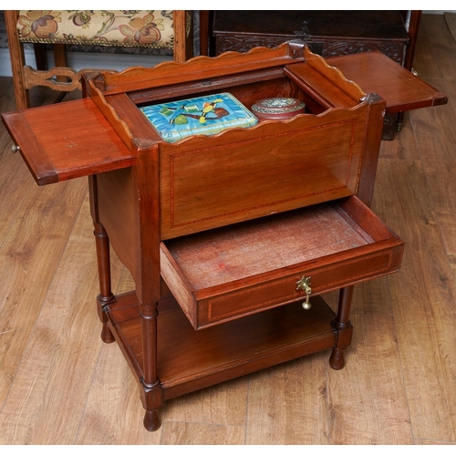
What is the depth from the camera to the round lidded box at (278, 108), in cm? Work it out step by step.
Edge pixels: (250, 109), (305, 107)
Physical span across the view ≈ 13.0 cm
Span in pixels = √((305 − 250)² + (109 − 107)²) = 55 px
Focal length ≈ 780 px
Depth = focal length × physical span / span in pixels = 780 × 13.0 / 55 = 184.4 cm
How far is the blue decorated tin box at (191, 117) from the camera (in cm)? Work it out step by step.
Edge pixels: (139, 108), (257, 122)
Physical span across the view ≈ 27.0 cm
Span in pixels = √((257 − 139)² + (122 − 108)²) = 119 px
Depth = focal length × physical span / span in pixels = 780 × 27.0 / 119 = 177.0 cm
